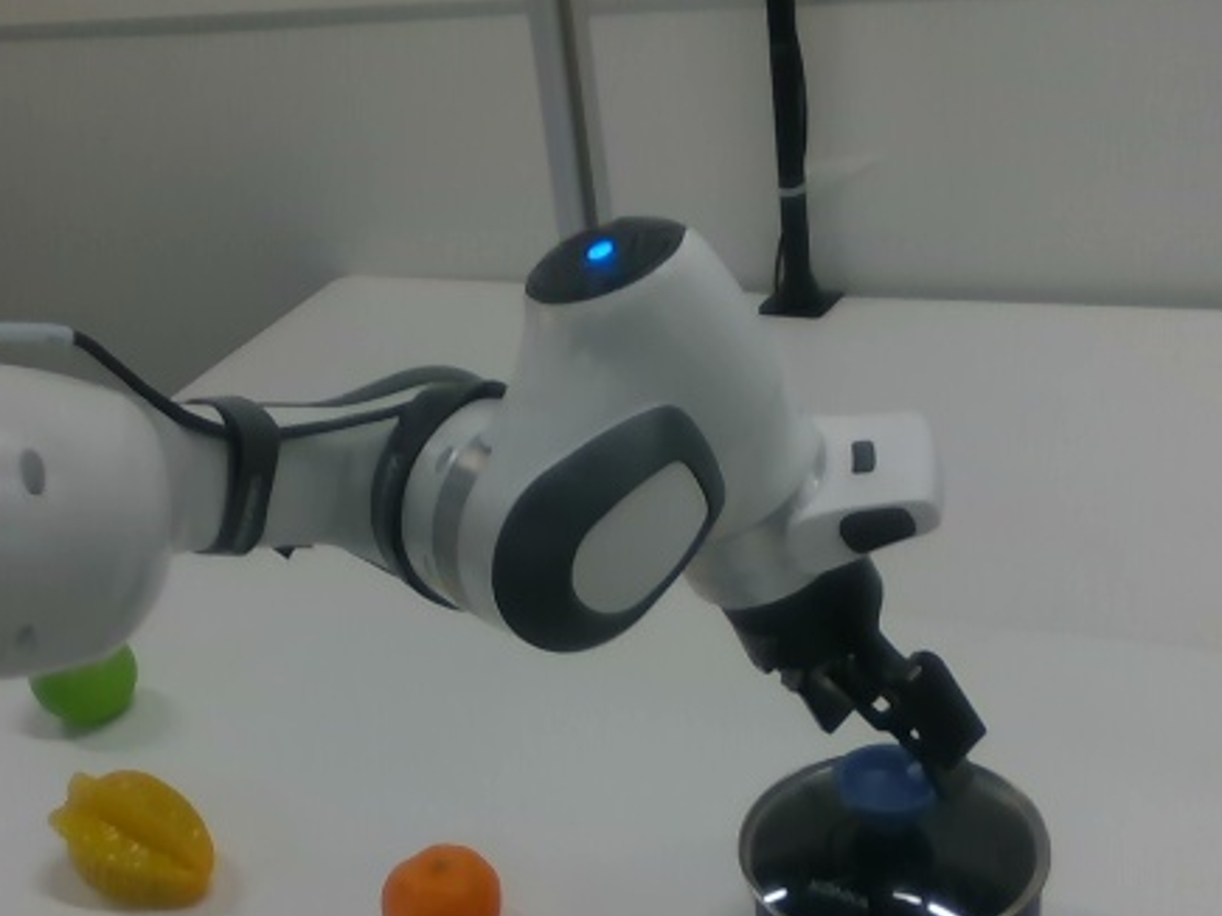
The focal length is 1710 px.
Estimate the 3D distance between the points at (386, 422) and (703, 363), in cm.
14.6
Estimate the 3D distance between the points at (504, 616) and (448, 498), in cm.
5.5
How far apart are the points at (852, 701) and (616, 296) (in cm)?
26.5
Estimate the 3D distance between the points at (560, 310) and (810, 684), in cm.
31.6
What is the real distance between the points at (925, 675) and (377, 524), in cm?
26.5
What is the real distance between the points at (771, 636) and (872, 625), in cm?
5.0
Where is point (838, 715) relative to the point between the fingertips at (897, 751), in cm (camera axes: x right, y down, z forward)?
-2.6, -1.9, 3.0
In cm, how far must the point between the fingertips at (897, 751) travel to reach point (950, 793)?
5.1
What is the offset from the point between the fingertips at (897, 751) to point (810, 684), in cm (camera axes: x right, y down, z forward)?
-4.5, -3.6, 1.0
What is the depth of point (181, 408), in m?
0.689
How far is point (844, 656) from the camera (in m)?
0.811
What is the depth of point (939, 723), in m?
0.809
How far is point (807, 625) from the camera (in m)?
0.794
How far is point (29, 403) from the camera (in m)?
0.555
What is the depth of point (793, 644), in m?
0.805
